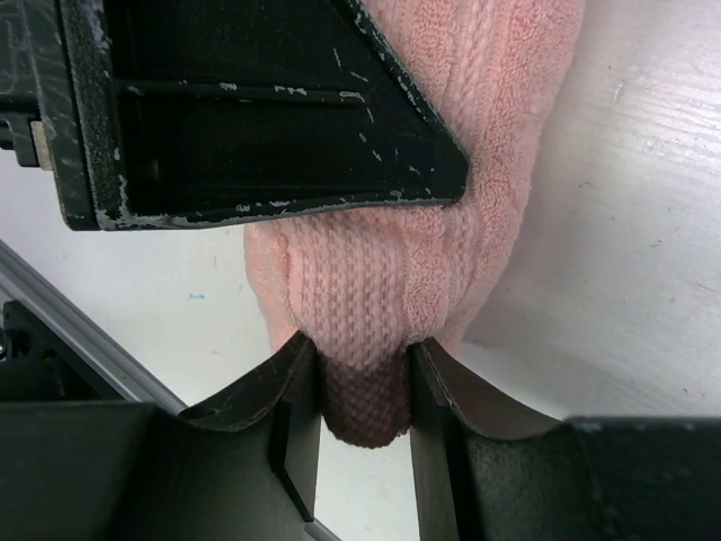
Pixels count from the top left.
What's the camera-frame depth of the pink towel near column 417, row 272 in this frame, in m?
0.123
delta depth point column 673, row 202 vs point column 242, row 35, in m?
0.057
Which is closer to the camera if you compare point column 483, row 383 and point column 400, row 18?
point column 483, row 383
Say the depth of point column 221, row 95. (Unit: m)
0.082
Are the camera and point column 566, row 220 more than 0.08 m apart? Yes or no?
yes
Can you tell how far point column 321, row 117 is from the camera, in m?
0.093
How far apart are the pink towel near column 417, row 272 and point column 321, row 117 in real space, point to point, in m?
0.050
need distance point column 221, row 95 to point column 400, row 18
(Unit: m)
0.061
